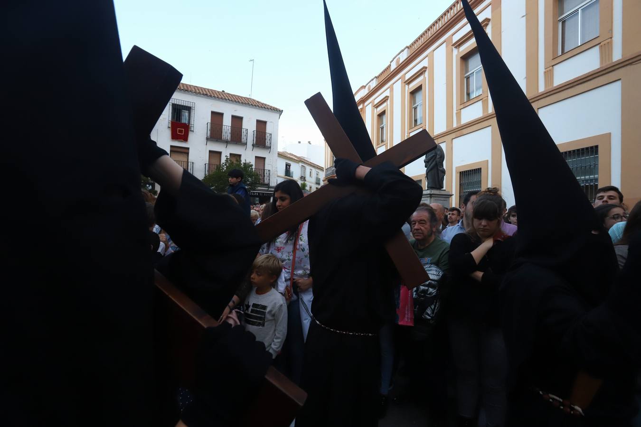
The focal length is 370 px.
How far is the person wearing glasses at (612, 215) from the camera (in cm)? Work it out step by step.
Edges: (599, 220), (623, 207)
Real size ≈ 23.8 cm
Size in the image = √((623 - 599)² + (220 - 207)²) = 27 px
Depth = focal length × real size / size in the image = 370 × 23.8 / 27 = 326.1 cm
